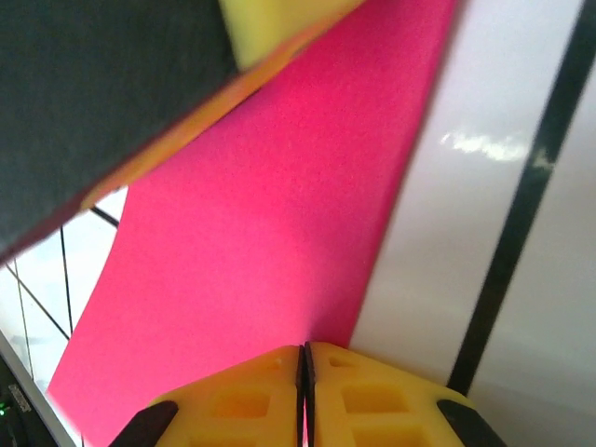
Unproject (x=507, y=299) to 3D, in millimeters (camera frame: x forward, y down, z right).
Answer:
(62, 12, 36)

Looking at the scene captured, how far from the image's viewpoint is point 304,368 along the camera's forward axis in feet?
0.278

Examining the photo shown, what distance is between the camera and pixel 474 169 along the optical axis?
6.1 centimetres

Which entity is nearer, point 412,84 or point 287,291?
point 412,84

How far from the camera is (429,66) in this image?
6.2 cm

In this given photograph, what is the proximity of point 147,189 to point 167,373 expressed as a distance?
0.069 m

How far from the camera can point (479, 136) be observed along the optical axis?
0.060 m

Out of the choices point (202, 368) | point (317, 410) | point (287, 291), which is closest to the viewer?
point (317, 410)

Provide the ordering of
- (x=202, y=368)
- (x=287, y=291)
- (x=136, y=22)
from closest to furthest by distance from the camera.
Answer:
(x=136, y=22), (x=287, y=291), (x=202, y=368)

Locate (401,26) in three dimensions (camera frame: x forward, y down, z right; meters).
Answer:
(0.063, -0.034, 0.018)

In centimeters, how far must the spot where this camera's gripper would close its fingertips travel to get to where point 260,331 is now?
1.6

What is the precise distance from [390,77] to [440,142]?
1.5 centimetres

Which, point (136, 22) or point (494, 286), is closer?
point (136, 22)

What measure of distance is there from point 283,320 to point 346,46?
0.065m

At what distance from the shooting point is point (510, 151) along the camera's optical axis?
58mm

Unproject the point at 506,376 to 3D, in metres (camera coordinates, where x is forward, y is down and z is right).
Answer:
(0.065, 0.026, 0.037)

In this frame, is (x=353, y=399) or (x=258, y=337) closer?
(x=353, y=399)

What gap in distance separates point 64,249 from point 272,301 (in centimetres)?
15.8

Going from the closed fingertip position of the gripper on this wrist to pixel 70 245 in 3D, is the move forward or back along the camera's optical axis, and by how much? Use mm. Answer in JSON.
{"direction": "forward", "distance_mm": 98}

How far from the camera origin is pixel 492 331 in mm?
65

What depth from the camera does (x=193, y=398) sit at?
6.5cm

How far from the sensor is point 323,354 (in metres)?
0.081

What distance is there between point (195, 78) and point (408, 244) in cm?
5.0

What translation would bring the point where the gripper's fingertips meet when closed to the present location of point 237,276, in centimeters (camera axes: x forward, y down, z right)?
(0.9, -2.1, -1.9)

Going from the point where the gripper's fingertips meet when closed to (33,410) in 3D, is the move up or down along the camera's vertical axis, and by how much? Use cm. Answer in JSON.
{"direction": "down", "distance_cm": 13.1}

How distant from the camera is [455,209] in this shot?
0.212 feet

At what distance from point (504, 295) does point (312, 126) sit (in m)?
0.048
